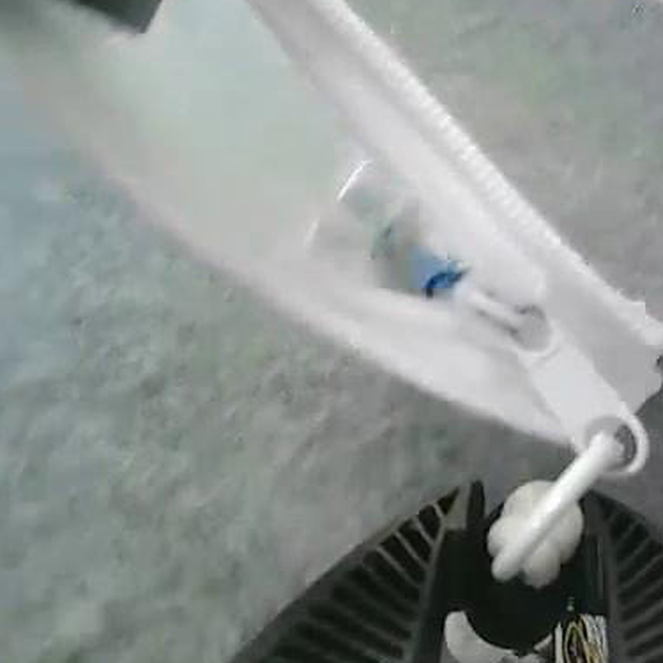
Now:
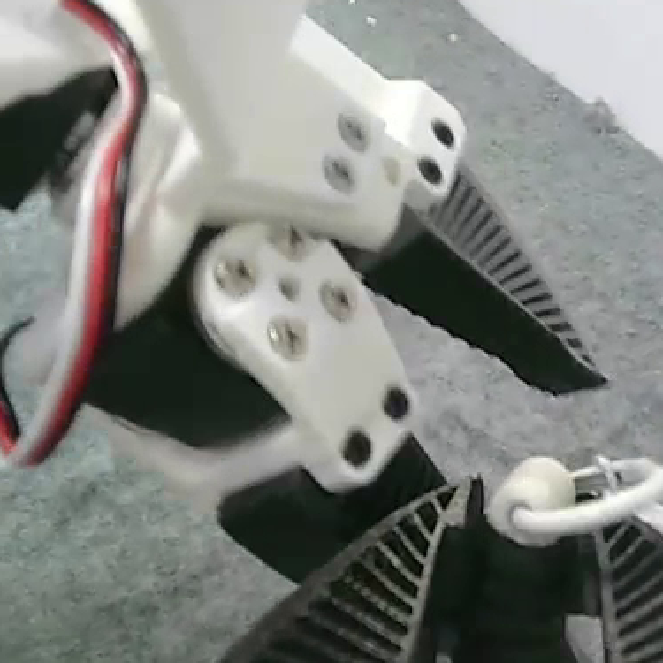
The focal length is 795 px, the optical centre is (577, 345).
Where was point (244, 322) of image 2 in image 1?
moved
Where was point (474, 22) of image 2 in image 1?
out of view
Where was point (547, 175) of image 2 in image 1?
[640, 106]
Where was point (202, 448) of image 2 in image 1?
moved
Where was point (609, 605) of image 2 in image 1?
on the gripper
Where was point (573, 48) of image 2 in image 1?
out of view
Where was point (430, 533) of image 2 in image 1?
on the gripper
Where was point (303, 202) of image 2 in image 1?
moved
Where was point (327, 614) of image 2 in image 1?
on the gripper
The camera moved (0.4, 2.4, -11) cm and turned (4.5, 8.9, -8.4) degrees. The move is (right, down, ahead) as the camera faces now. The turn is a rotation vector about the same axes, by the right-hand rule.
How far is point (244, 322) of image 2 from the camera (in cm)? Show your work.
Match in image 1: it moved, so can't triangulate
Depth by eye ≈ 10.8 cm
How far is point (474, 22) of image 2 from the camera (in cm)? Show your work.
Match in image 1: out of view, so can't triangulate
Depth by eye ≈ 67.1 cm
